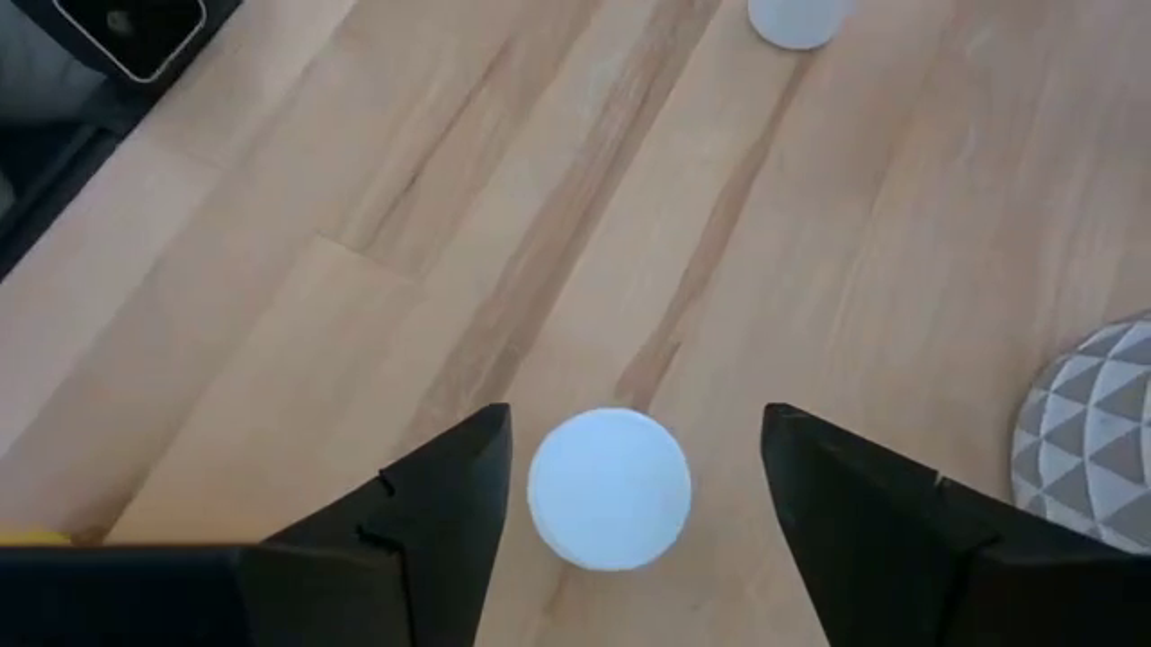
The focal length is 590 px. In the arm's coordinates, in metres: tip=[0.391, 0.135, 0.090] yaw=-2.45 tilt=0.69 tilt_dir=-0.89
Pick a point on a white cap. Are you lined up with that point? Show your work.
White cap: at (608, 477)
Where the gripper would land, going straight down: (625, 443)
Gap right in the picture ≈ -0.004 m
Gap up in the picture ≈ -0.007 m
Picture right, in the arm's axes = (cos(yaw), sin(yaw)) = (cos(-2.45), sin(-2.45)) = (-0.770, -0.638)
Picture up, in the arm's axes = (-sin(yaw), cos(yaw)) = (0.638, -0.770)
Move = gap right · picture right + gap up · picture up = -0.004 · (-0.770, -0.638) + (-0.007) · (0.638, -0.770) = (-0.001, 0.008) m
Target = tip + move = (0.391, 0.135) + (-0.001, 0.008) = (0.390, 0.143) m
Length of the move = √((-0.001)² + 0.008²) = 0.008 m
Lined up (within 0.02 m)? 0.008 < 0.02, so yes
